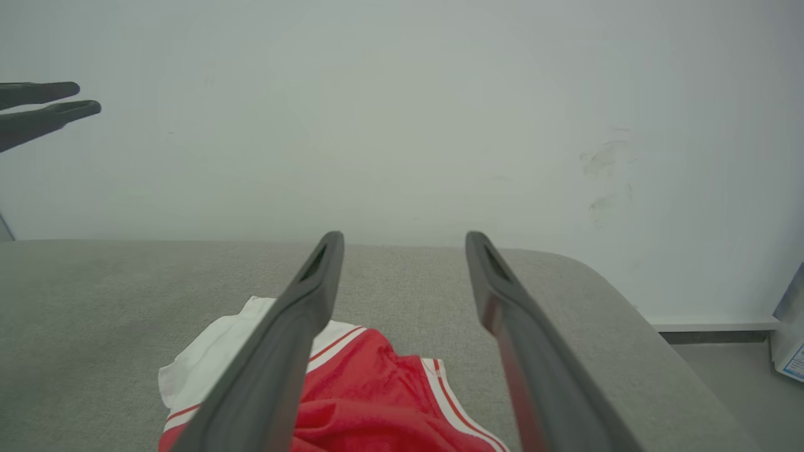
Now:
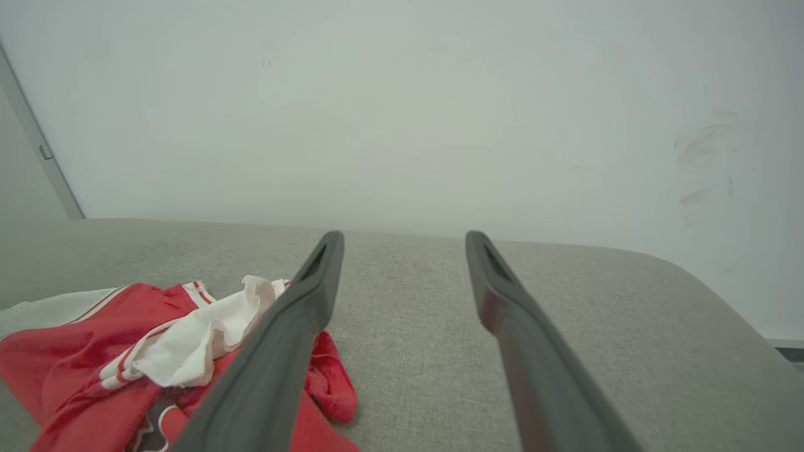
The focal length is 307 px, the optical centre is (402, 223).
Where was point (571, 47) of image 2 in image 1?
[488, 75]
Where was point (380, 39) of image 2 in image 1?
[318, 63]
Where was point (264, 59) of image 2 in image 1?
[206, 79]
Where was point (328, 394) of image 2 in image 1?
hidden
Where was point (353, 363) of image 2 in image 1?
hidden
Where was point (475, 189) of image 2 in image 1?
[413, 200]
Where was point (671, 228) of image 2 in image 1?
[584, 230]
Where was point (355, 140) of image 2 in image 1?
[298, 156]
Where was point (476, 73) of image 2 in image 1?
[407, 96]
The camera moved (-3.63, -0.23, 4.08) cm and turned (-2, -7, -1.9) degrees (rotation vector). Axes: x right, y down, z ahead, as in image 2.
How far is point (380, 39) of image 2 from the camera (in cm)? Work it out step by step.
In image 1: (318, 63)
Lens distortion: small
Corrected for the turn = (318, 63) rotated by (2, 7, 1.9) degrees = (361, 51)
Parallax in x = 361 − 380 = -19 px
Pixels from centre = 361 − 402 = -41 px
Depth = (focal length × move right − pixels from centre × move ahead) / parallax = (307 × (-3.63) − (-41) × 4.08) / (-19) = (-1114.41 − (-167.28)) / (-19) = -947.13 / (-19) = 49.8 cm
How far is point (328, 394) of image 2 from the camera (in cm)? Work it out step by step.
In image 1: hidden, so can't triangulate
Depth ≈ 20.7 cm
